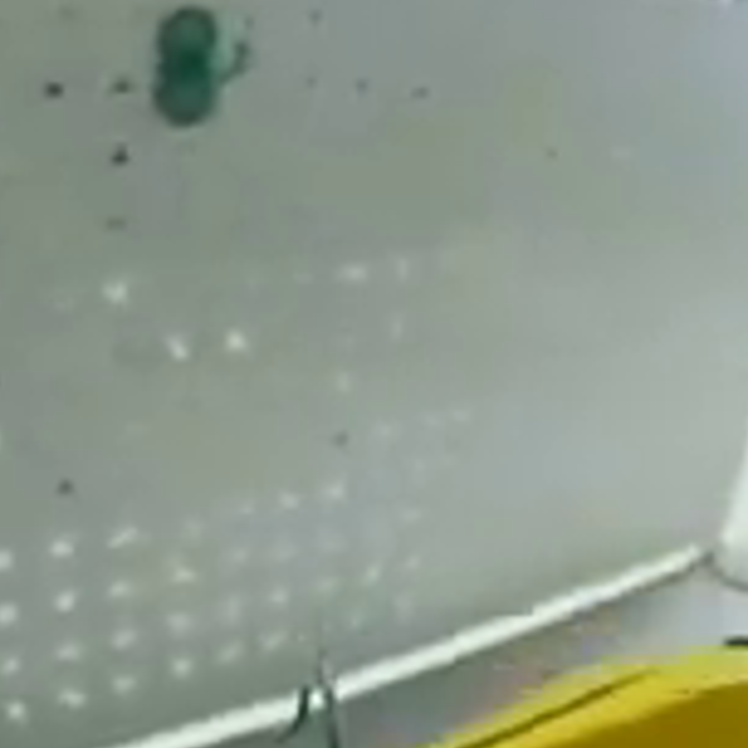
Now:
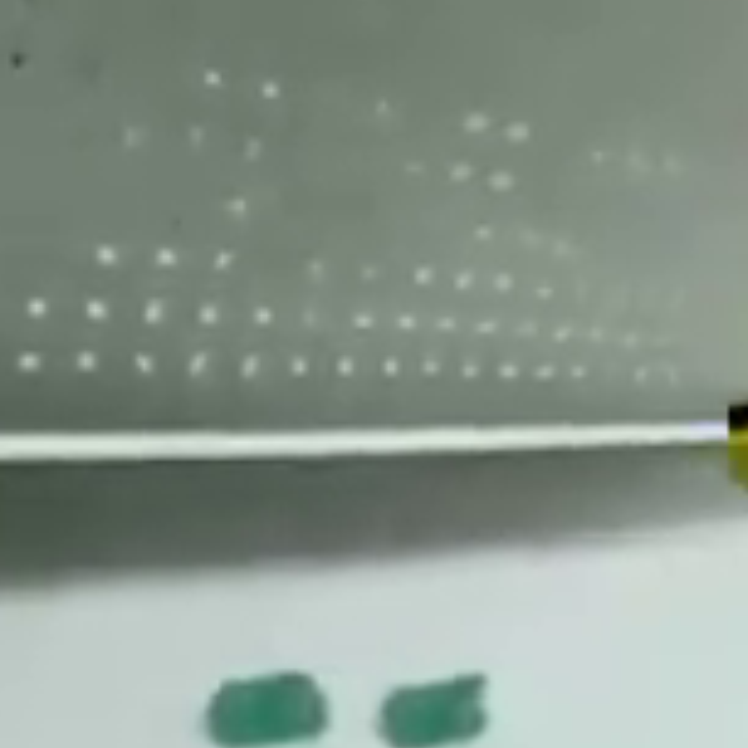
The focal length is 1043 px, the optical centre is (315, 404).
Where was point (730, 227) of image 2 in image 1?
[598, 385]
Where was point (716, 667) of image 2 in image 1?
out of view
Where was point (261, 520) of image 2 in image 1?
out of view
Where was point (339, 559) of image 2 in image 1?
out of view
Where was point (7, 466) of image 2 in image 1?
out of view
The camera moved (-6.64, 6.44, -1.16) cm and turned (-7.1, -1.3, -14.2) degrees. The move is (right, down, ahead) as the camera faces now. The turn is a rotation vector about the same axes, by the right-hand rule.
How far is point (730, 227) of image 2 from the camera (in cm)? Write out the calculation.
Match in image 1: (598, 385)
Lens distortion: too large to triangulate
Depth: about 56.4 cm
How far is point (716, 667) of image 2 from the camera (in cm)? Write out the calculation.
Match in image 1: out of view, so can't triangulate
Depth: about 45.9 cm
